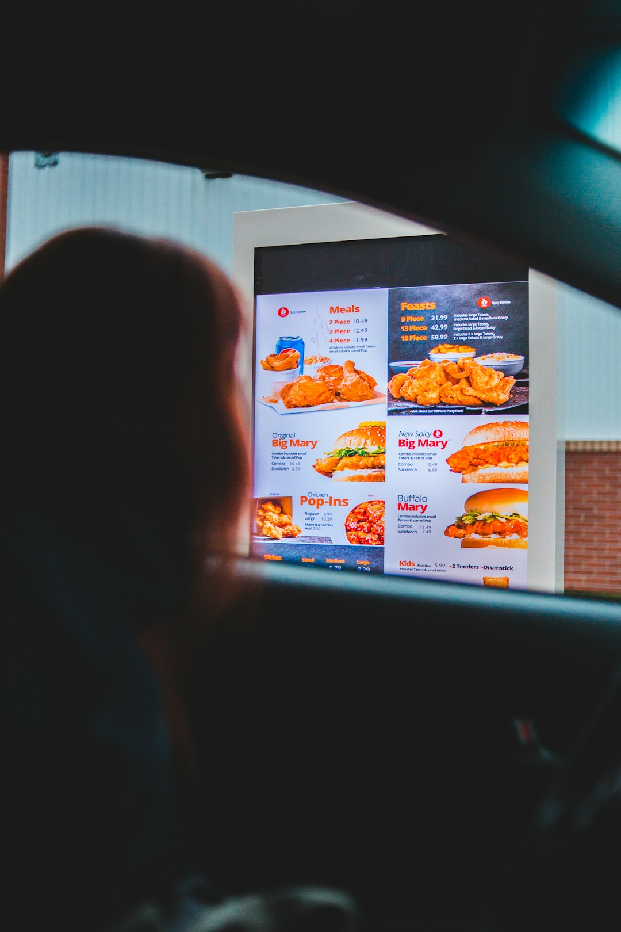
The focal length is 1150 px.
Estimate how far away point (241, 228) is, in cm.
298.1
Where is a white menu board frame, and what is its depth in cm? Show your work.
Location: (539, 355)
Opposite edges: (260, 210), (562, 478)
Size in pixels = sqrt((562 - 260)**2 + (478 - 210)**2) = 404 px
Physical size ~ 95.7 cm
Distance from the camera = focal length * physical size / size in pixels = 1150 * 95.7 / 404 = 272.4 cm
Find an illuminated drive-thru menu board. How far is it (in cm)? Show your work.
Location: (392, 409)
Opposite edges: (367, 239), (414, 574)
Size in pixels = sqrt((414 - 367)**2 + (574 - 239)**2) = 338 px
Physical size ~ 84.0 cm
Distance from the camera = focal length * physical size / size in pixels = 1150 * 84.0 / 338 = 285.8 cm
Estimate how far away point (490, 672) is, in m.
2.027
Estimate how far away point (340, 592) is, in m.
2.160
